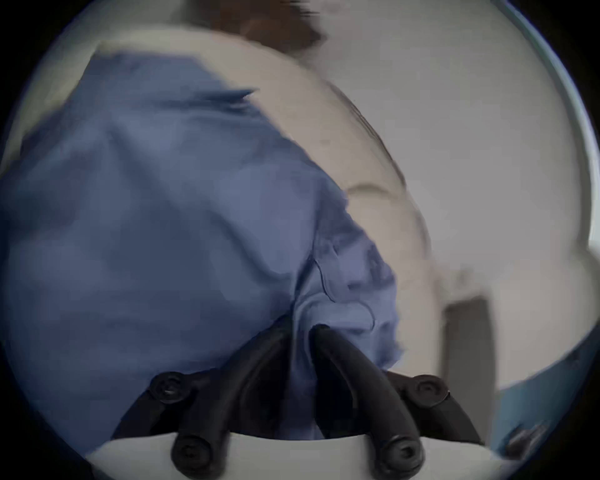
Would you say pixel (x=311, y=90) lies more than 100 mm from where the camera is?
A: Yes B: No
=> A: Yes
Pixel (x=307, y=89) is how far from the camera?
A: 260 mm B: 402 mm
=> A: 260 mm
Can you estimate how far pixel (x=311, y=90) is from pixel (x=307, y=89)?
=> 16 mm
